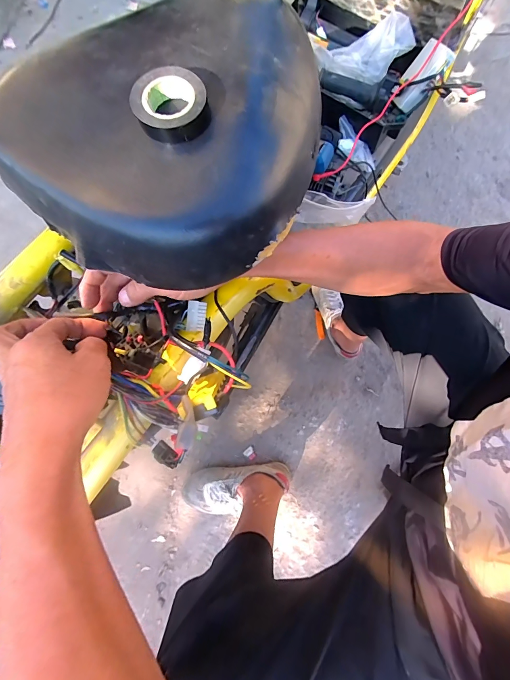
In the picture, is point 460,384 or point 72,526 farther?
point 460,384

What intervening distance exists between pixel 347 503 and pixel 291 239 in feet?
2.452

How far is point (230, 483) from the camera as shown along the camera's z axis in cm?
81.6

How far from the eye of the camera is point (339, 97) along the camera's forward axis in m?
0.518

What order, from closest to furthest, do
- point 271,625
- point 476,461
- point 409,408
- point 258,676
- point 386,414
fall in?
point 476,461 < point 258,676 < point 271,625 < point 409,408 < point 386,414

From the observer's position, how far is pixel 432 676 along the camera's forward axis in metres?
0.399

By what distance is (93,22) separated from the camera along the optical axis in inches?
43.72

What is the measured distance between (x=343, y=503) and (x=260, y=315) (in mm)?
524

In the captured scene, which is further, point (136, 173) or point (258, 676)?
point (258, 676)

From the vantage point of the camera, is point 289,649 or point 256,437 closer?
point 289,649

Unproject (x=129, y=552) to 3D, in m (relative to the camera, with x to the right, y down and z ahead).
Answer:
(-0.298, 0.506, 0.902)

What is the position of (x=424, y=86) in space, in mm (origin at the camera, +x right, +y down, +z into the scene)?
(309, -463, 488)

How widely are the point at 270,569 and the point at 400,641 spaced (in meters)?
0.214

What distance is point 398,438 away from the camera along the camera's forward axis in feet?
1.876

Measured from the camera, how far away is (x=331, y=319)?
0.829 metres

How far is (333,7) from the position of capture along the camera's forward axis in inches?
20.42

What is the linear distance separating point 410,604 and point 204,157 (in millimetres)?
553

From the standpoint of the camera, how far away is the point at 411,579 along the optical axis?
438 mm

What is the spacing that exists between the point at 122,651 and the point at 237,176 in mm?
311

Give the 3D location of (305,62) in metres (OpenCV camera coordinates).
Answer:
(0.051, -0.277, 0.275)

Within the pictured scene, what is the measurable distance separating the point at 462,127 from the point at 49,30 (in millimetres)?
1547

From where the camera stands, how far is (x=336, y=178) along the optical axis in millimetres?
543

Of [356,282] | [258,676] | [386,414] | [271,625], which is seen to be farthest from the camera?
[386,414]
